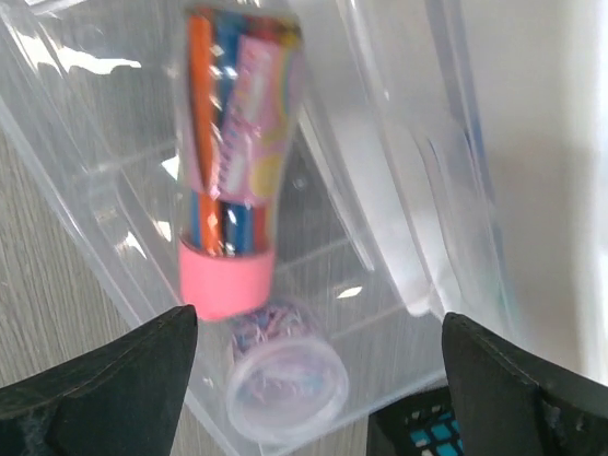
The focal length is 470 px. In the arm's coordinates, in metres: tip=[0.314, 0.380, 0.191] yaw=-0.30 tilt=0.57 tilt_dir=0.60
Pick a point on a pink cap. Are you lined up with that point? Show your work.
Pink cap: pixel (224, 281)
Spot straight below the gripper: (263, 243)
Error right in the image ≈ -0.018 m
Error up in the image ≈ -0.014 m
Image right, in the arm's axes = (cos(yaw), sin(yaw)) = (cos(-0.30), sin(-0.30)) = (0.955, -0.296)
Image up, in the arm's axes = (-sin(yaw), cos(yaw)) = (0.296, 0.955)
Move = error right * image right + error up * image up = -0.018 * (0.955, -0.296) + (-0.014) * (0.296, 0.955) = (-0.021, -0.008) m
New position = tip + move = (0.314, 0.380) + (-0.021, -0.008) = (0.293, 0.372) m
Length of the move = sqrt((-0.021)^2 + (-0.008)^2) = 0.022 m
Lined up (within 0.02 m)? 0.022 >= 0.02, so no
